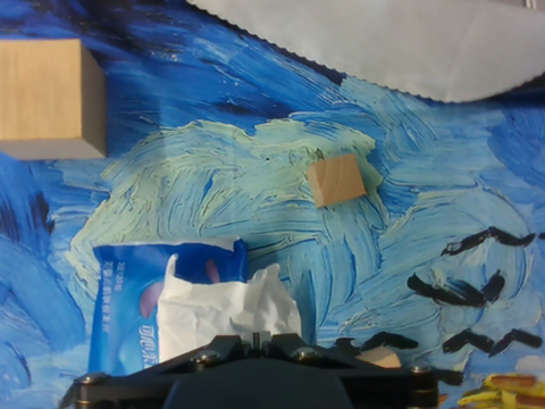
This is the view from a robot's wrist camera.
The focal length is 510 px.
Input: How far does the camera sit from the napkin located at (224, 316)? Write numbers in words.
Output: twenty-nine centimetres
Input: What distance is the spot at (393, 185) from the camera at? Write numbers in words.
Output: thirty-seven centimetres
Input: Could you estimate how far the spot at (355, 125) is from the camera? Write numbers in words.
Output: thirty-seven centimetres
